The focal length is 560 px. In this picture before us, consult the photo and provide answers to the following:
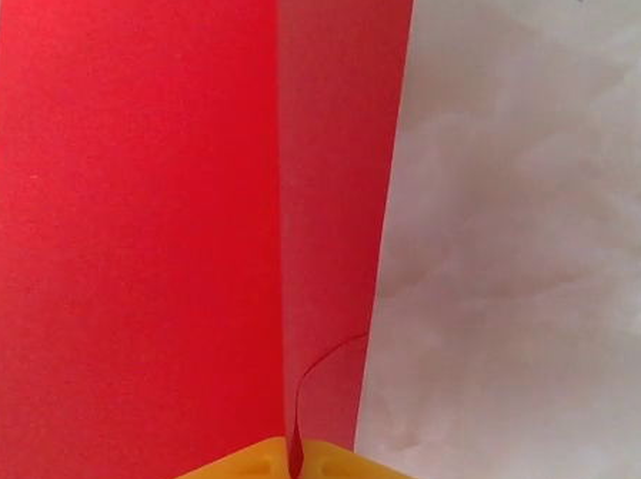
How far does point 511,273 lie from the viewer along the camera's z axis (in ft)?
0.476

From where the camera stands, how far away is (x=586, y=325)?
0.135m

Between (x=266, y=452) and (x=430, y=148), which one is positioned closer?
(x=266, y=452)

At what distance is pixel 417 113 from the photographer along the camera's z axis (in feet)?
0.532

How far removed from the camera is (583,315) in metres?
0.135

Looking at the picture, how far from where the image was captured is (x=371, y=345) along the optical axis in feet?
0.556

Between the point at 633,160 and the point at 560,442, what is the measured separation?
0.069 meters

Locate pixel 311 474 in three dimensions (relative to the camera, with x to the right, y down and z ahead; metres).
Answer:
(-0.001, 0.032, 0.076)

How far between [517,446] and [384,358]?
0.043 m

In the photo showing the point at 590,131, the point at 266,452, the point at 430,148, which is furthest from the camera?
the point at 430,148

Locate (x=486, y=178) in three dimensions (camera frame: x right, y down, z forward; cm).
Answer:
(4.3, -1.6, 15.0)

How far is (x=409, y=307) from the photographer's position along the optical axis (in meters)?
0.162

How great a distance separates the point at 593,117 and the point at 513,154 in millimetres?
20

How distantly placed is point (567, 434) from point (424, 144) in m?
0.083

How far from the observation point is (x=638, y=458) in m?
0.127

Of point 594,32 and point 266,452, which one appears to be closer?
point 266,452

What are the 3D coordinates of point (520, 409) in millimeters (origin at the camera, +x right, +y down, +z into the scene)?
(51, 43, 143)

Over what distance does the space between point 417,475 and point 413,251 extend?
64 mm

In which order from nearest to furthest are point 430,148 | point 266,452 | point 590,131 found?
1. point 266,452
2. point 590,131
3. point 430,148

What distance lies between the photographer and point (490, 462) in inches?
5.80

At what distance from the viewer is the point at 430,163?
6.27 inches

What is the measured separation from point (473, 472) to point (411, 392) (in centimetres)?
2.6
